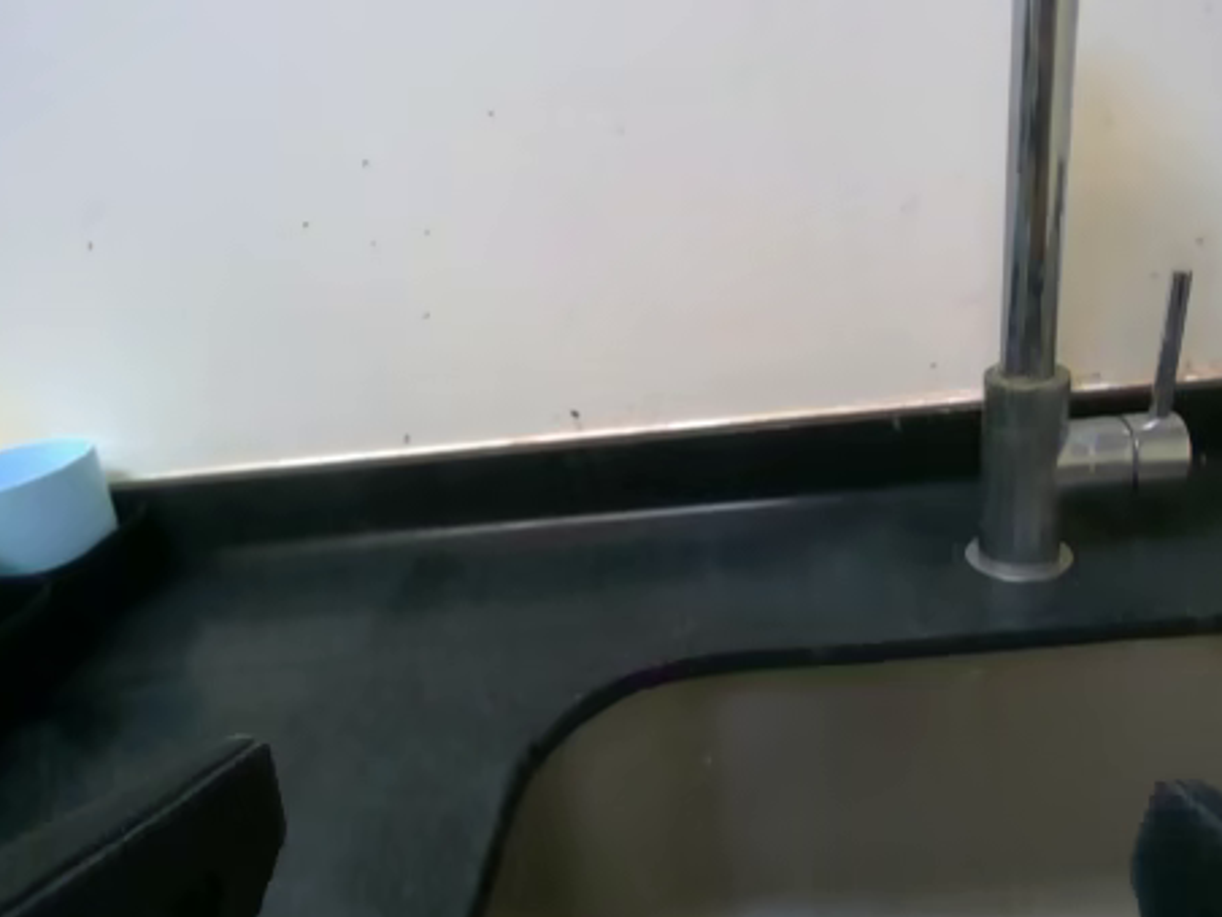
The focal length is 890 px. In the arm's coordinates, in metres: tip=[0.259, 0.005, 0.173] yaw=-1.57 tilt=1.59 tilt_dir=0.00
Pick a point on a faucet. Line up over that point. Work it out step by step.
Faucet: pixel (1028, 301)
Where the gripper would land: below the image
Gap right in the image ≈ 0.123 m
Gap up in the image ≈ 0.298 m
Image right, in the arm's axes = (cos(yaw), sin(yaw)) = (cos(-1.57), sin(-1.57)) = (0.001, -1.000)
Image up, in the arm's axes = (-sin(yaw), cos(yaw)) = (1.000, 0.001)
Move = gap right × image right + gap up × image up = 0.123 × (0.001, -1.000) + 0.298 × (1.000, 0.001) = (0.298, -0.123) m
Target = tip + move = (0.259, 0.005) + (0.298, -0.123) = (0.557, -0.118) m
Distance to move = √(0.298² + (-0.123)²) = 0.322 m
Lined up before moving (within 0.02 m)? 0.322 ≥ 0.02, so no
